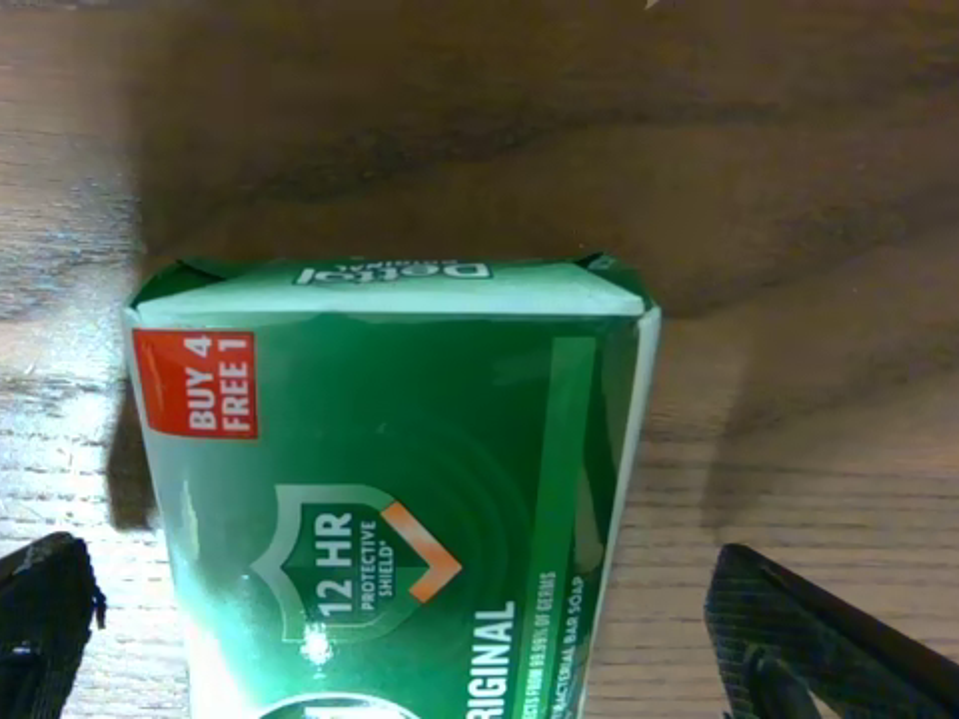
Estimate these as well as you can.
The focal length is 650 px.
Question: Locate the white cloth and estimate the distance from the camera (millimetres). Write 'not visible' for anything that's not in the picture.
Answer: not visible

Question: What distance is the green soap box located at 398,440 from the camera at in millimetres? Write 'not visible' for anything that's not in the picture.
Answer: 68

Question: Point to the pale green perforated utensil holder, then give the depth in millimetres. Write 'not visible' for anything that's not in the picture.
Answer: not visible

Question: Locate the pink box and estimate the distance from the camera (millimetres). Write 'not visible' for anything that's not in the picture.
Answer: not visible

